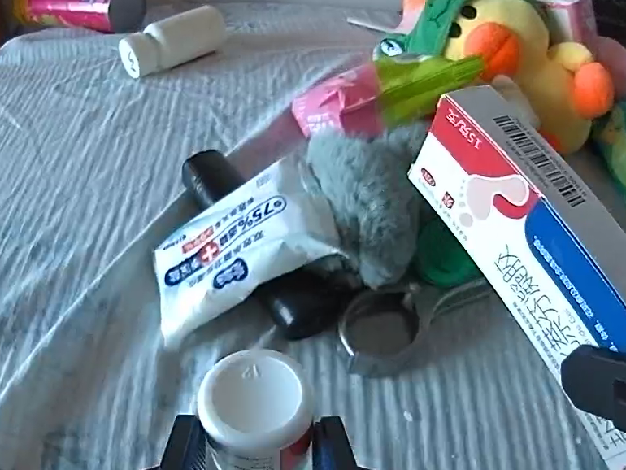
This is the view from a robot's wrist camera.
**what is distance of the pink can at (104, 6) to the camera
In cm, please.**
50.6 centimetres

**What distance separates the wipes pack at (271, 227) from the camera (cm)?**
24.5 centimetres

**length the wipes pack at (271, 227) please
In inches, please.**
4.1 inches

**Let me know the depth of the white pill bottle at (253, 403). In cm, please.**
11.2 centimetres

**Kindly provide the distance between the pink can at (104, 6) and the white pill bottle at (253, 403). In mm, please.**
572 millimetres

